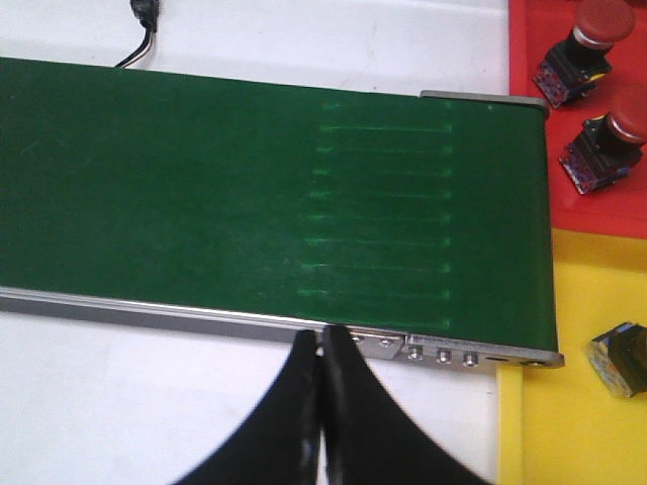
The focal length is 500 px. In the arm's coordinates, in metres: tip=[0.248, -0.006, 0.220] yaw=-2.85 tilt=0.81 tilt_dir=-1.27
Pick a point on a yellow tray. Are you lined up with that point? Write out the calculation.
Yellow tray: at (567, 433)
Where the gripper would land if it went straight down: (337, 420)
Offset right in the image ≈ 0.136 m
Offset up in the image ≈ -0.004 m
Image right, in the arm's axes = (cos(yaw), sin(yaw)) = (cos(-2.85), sin(-2.85)) = (-0.958, -0.287)
Image up, in the arm's axes = (-sin(yaw), cos(yaw)) = (0.287, -0.958)
Move = offset right * image right + offset up * image up = 0.136 * (-0.958, -0.287) + (-0.004) * (0.287, -0.958) = (-0.131, -0.035) m
New position = tip + move = (0.248, -0.006) + (-0.131, -0.035) = (0.117, -0.041) m
Length of the move = sqrt((-0.131)^2 + (-0.035)^2) = 0.136 m
Lined up (within 0.02 m)? 0.136 >= 0.02, so no
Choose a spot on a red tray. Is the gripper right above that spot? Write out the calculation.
Red tray: at (614, 211)
Where the gripper would land if it went straight down: (337, 420)
Offset right in the image ≈ 0.196 m
Offset up in the image ≈ 0.138 m
Image right, in the arm's axes = (cos(yaw), sin(yaw)) = (cos(-2.85), sin(-2.85)) = (-0.958, -0.287)
Image up, in the arm's axes = (-sin(yaw), cos(yaw)) = (0.287, -0.958)
Move = offset right * image right + offset up * image up = 0.196 * (-0.958, -0.287) + 0.138 * (0.287, -0.958) = (-0.148, -0.188) m
New position = tip + move = (0.248, -0.006) + (-0.148, -0.188) = (0.100, -0.194) m
Length of the move = sqrt((-0.148)^2 + (-0.188)^2) = 0.239 m
Lined up (within 0.02 m)? 0.239 >= 0.02, so no
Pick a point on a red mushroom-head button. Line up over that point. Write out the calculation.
Red mushroom-head button: at (630, 100)
Where the gripper would land if it went straight down: (337, 420)
Offset right in the image ≈ 0.178 m
Offset up in the image ≈ 0.173 m
Image right, in the arm's axes = (cos(yaw), sin(yaw)) = (cos(-2.85), sin(-2.85)) = (-0.958, -0.287)
Image up, in the arm's axes = (-sin(yaw), cos(yaw)) = (0.287, -0.958)
Move = offset right * image right + offset up * image up = 0.178 * (-0.958, -0.287) + 0.173 * (0.287, -0.958) = (-0.121, -0.217) m
New position = tip + move = (0.248, -0.006) + (-0.121, -0.217) = (0.127, -0.223) m
Length of the move = sqrt((-0.121)^2 + (-0.217)^2) = 0.248 m
Lined up before the move (within 0.02 m)? 0.248 >= 0.02, so no
